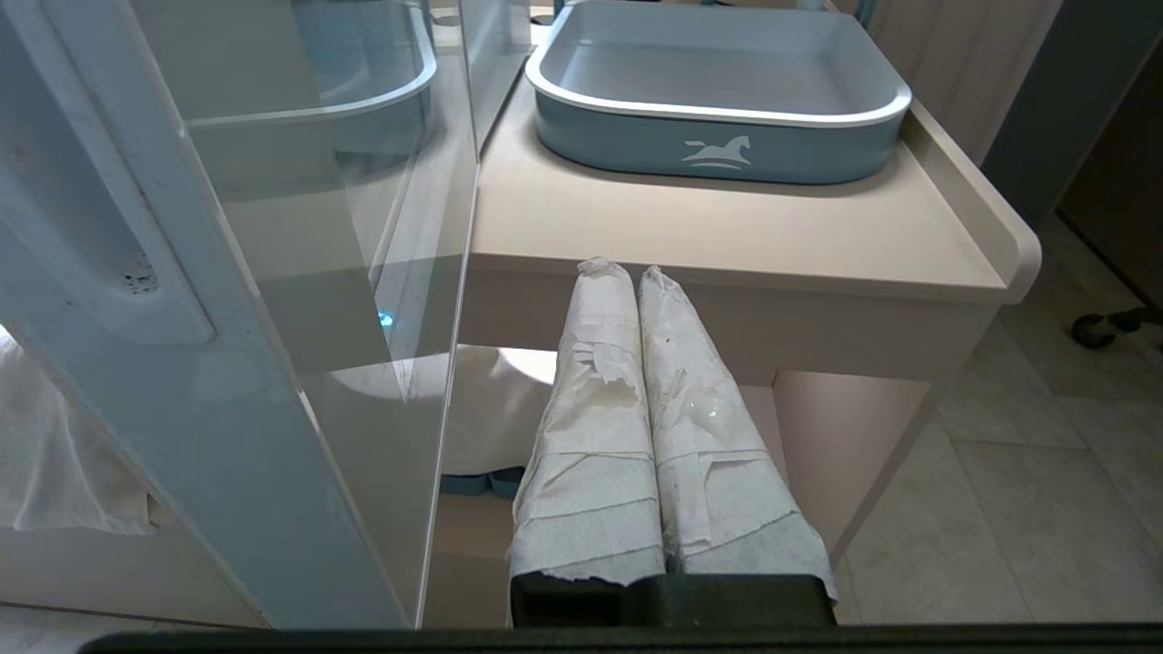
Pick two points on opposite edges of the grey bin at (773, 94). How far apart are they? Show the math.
Actual span ≈ 32.0 cm
Opposite edges: (531, 80), (909, 103)
Apparent span = √((909 − 531)² + (103 − 80)²) = 379 px
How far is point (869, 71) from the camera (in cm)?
58.8
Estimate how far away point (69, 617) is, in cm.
106.9
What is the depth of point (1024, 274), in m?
0.407
